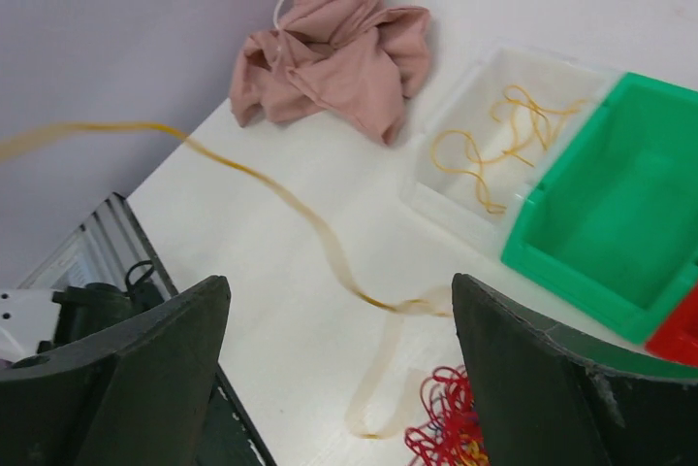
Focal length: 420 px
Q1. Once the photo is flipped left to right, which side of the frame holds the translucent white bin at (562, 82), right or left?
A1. left

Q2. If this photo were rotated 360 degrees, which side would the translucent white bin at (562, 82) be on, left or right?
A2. right

